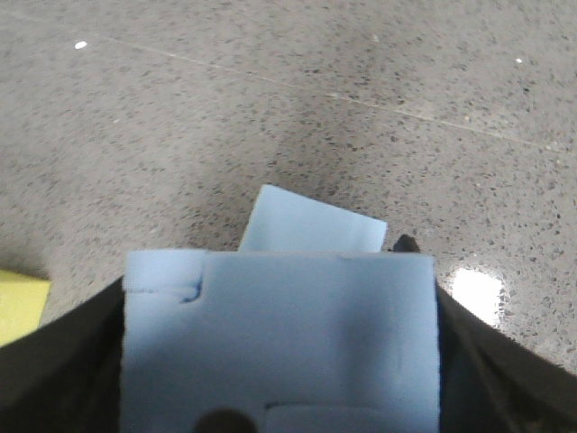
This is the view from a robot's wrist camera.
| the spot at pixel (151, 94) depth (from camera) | 11.4 in |
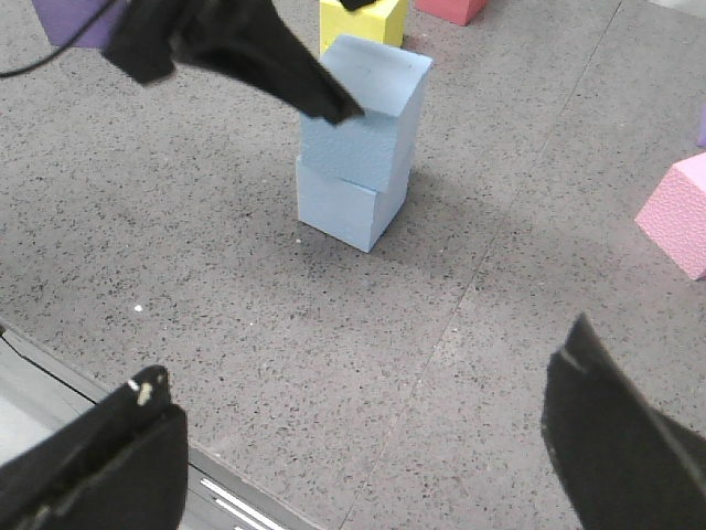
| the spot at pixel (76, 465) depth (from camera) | 3.1 in |
